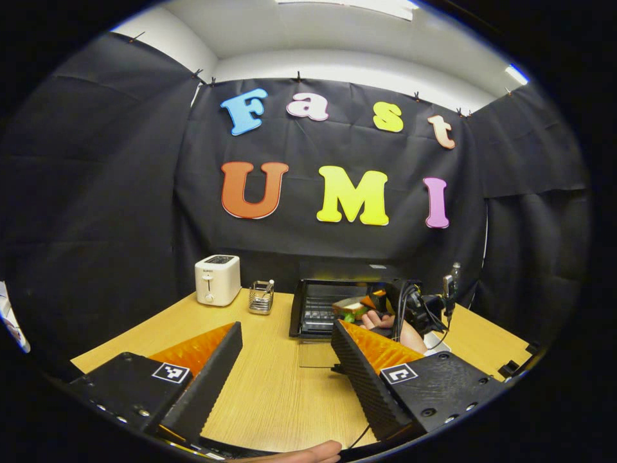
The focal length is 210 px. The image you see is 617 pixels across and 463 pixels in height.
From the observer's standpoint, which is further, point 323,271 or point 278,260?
point 278,260

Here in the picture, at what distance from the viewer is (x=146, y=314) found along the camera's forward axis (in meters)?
0.629

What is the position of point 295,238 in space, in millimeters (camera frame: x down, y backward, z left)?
(33, -877, 53)

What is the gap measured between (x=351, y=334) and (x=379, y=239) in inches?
32.75

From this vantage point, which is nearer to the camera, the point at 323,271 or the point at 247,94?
the point at 323,271

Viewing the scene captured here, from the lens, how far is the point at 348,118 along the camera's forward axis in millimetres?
921

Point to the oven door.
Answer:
(326, 348)

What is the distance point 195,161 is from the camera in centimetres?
81.5

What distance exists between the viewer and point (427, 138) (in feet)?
3.004

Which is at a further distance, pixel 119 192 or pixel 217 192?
pixel 217 192

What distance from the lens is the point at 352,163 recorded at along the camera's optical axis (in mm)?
925

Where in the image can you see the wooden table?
[268, 392]

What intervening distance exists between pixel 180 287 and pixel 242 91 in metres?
1.265

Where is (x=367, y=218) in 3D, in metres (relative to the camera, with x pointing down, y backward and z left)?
(-0.069, -0.911, -0.273)

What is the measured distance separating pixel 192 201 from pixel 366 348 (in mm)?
947

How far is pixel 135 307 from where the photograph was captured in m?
0.582

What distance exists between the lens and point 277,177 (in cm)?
89.4

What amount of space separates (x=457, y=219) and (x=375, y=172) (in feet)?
1.826

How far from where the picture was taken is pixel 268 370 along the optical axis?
0.312 metres
